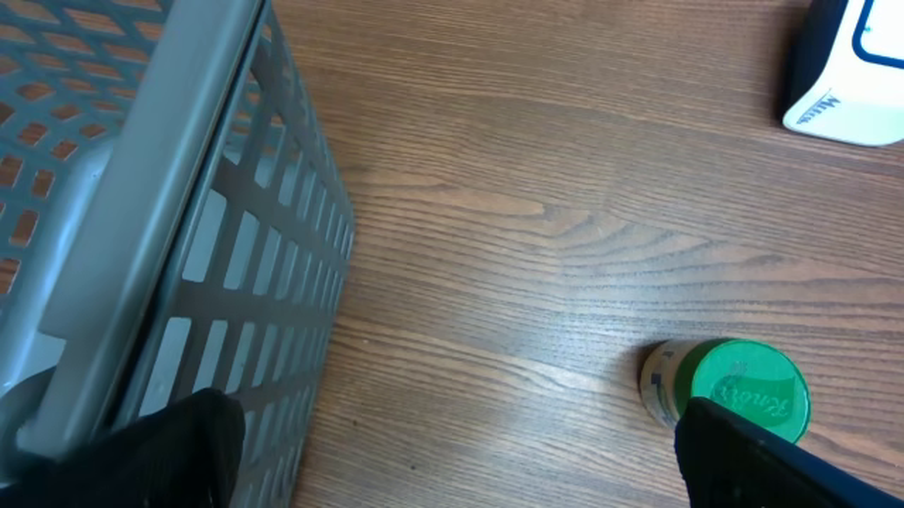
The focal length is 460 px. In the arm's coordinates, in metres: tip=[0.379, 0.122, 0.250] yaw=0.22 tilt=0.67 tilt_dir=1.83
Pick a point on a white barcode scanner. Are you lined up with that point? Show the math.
White barcode scanner: at (845, 72)
Where the gripper would land if lowered straight down: (462, 372)
Gap right in the image ≈ 0.266 m
Gap up in the image ≈ 0.205 m
Image right, in the arm's axes = (cos(yaw), sin(yaw)) = (cos(0.22), sin(0.22)) = (0.976, 0.218)
Image up, in the arm's axes = (-sin(yaw), cos(yaw)) = (-0.218, 0.976)
Move = gap right × image right + gap up × image up = 0.266 × (0.976, 0.218) + 0.205 × (-0.218, 0.976) = (0.215, 0.258) m
New position = tip + move = (0.379, 0.122) + (0.215, 0.258) = (0.594, 0.380) m
Distance to move = √(0.215² + 0.258²) = 0.336 m
Lined up (within 0.02 m)? 0.336 ≥ 0.02, so no
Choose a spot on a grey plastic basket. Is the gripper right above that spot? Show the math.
Grey plastic basket: at (177, 225)
Where the gripper would land if lowered straight down: (462, 372)
Gap right in the image ≈ -0.056 m
Gap up in the image ≈ 0.038 m
Image right, in the arm's axes = (cos(yaw), sin(yaw)) = (cos(0.22), sin(0.22)) = (0.976, 0.218)
Image up, in the arm's axes = (-sin(yaw), cos(yaw)) = (-0.218, 0.976)
Move = gap right × image right + gap up × image up = -0.056 × (0.976, 0.218) + 0.038 × (-0.218, 0.976) = (-0.063, 0.025) m
New position = tip + move = (0.379, 0.122) + (-0.063, 0.025) = (0.316, 0.147) m
Distance to move = √((-0.063)² + 0.025²) = 0.068 m
Lined up (within 0.02 m)? 0.068 ≥ 0.02, so no
